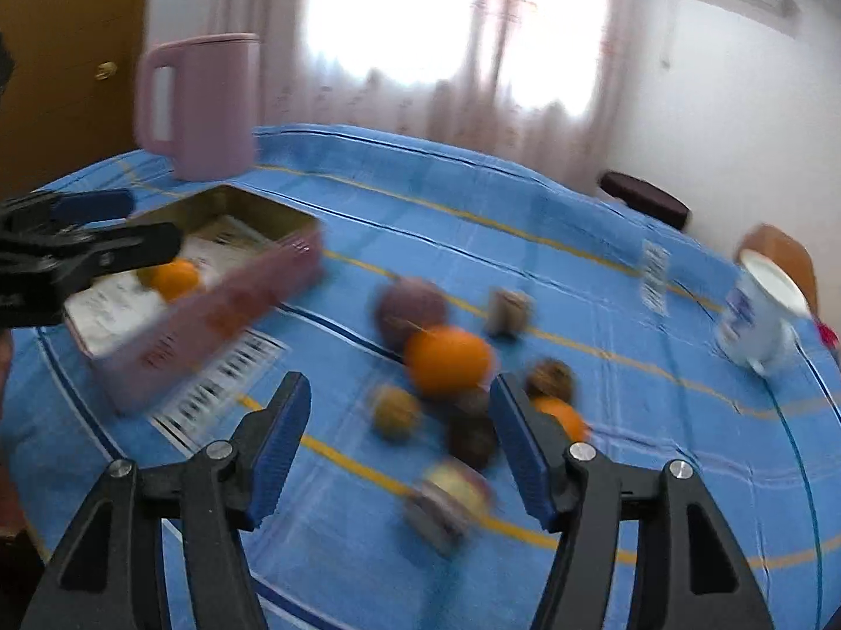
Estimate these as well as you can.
Q1. Before I do anything, I need to know how wide the small brown fruit at 395,411 is. [inches]
A1. Approx. 1.0 inches

Q2. Which is nearer to the camera, would you say: the small brown fruit at 395,411 or the purple fruit at 410,305?
A2. The small brown fruit

